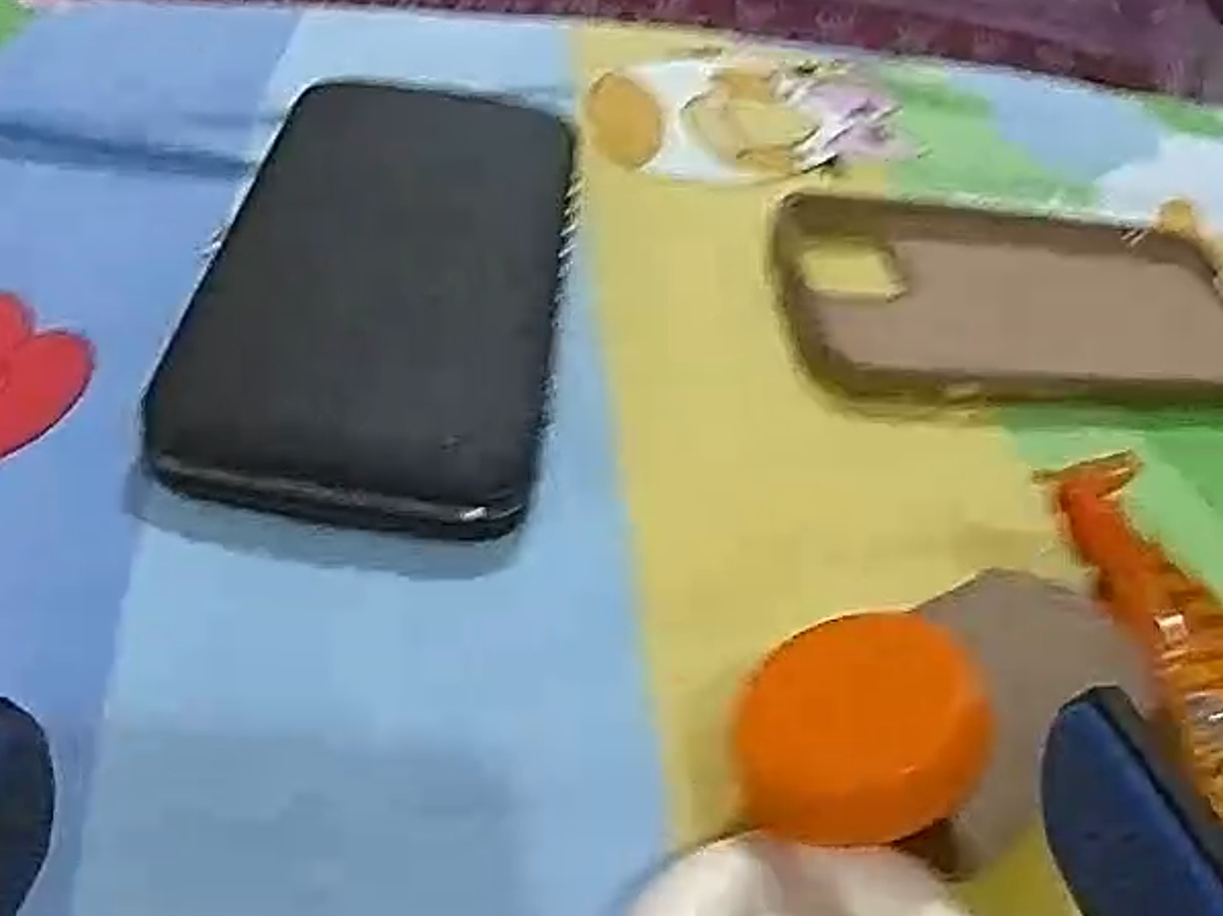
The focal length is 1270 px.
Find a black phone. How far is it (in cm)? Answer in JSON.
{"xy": [379, 311], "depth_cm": 27.5}
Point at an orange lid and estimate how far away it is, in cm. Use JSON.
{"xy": [864, 724], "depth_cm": 18.0}
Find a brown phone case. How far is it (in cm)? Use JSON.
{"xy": [1033, 305], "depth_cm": 32.8}
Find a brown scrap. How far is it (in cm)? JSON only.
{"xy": [1033, 679], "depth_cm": 19.3}
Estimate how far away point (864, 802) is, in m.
0.17
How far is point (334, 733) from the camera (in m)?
0.20
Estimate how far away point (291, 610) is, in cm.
22.4
